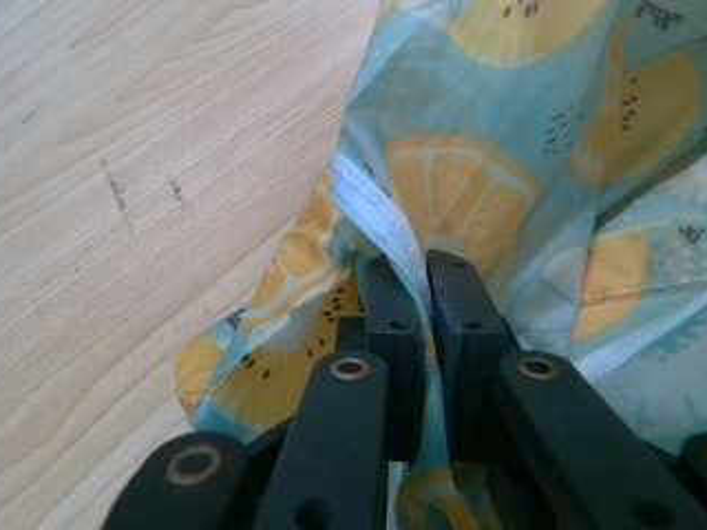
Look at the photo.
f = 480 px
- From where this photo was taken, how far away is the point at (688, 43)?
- The depth is 111 millimetres.
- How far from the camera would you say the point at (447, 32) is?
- That's 111 millimetres.
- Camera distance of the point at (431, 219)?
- About 99 millimetres.
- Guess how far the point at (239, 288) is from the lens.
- 148 millimetres or so.
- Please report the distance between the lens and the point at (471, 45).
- Roughly 109 millimetres from the viewpoint.
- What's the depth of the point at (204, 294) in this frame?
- Close to 151 millimetres.
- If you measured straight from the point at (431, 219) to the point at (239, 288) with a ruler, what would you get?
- Straight line: 73 millimetres.
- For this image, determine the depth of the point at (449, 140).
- I'd estimate 113 millimetres.
